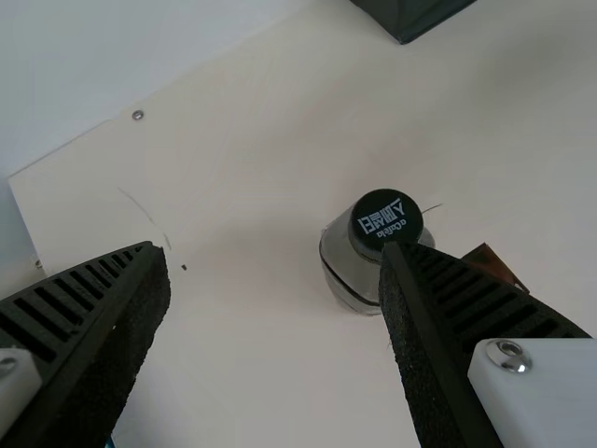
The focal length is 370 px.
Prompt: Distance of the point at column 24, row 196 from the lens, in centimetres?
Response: 41.7

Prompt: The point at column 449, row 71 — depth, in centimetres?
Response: 42.7

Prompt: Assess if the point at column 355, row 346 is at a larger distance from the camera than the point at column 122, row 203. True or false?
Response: False

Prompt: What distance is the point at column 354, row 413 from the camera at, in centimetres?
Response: 31.0

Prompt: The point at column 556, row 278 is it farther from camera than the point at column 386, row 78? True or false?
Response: False

